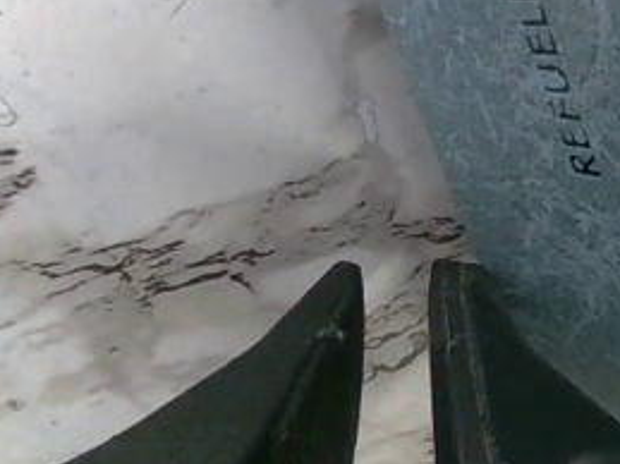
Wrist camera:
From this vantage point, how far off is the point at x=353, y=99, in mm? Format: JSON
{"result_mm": 157}

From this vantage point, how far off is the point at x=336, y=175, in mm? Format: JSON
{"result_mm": 160}

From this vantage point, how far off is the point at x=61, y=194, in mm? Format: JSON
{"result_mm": 150}

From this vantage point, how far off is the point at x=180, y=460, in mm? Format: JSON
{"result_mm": 81}

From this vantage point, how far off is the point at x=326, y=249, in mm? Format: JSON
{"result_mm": 163}

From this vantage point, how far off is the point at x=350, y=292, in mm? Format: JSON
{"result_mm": 133}

